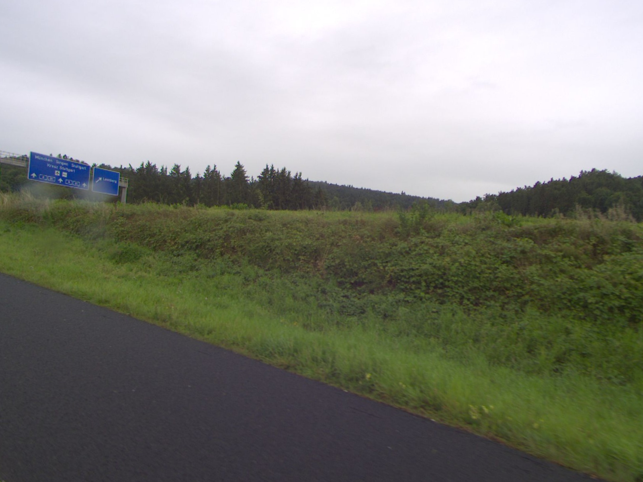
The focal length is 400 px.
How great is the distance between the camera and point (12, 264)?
35.6 feet

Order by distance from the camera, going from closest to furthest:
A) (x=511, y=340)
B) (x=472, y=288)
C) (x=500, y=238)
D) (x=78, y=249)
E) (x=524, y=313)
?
(x=511, y=340), (x=524, y=313), (x=472, y=288), (x=500, y=238), (x=78, y=249)

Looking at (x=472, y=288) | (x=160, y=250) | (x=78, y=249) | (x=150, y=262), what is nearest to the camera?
(x=472, y=288)

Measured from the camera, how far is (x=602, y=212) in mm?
9173

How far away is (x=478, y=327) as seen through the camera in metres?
7.43

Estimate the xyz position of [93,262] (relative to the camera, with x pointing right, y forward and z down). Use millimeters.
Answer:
(-7010, 12387, 627)

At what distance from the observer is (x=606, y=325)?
271 inches

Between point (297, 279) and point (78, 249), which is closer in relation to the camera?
point (297, 279)

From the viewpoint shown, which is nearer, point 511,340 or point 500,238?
point 511,340

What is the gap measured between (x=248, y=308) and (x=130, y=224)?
9630mm

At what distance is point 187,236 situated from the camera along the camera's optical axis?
13.7m

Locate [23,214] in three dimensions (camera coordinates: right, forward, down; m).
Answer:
(-15.14, 20.61, -1.27)

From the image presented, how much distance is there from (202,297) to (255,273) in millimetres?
2105

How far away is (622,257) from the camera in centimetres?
795

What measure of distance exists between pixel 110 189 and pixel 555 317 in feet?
253

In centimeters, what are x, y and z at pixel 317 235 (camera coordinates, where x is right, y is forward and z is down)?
(-10, 1162, -15)

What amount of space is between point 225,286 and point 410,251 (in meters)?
4.86

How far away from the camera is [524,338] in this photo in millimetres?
6974

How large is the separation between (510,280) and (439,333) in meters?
2.08

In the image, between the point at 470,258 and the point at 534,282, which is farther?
the point at 470,258

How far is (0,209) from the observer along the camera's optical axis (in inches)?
893

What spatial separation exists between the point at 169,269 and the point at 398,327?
7.66 meters

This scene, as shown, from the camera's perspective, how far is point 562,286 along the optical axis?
7.78 m
